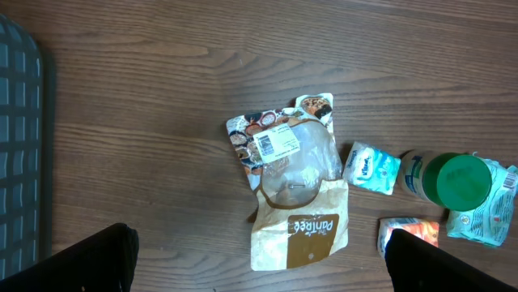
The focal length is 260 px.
The fingertips lie closer to one of the bottle and the small barcode at column 267, row 149: the small barcode.
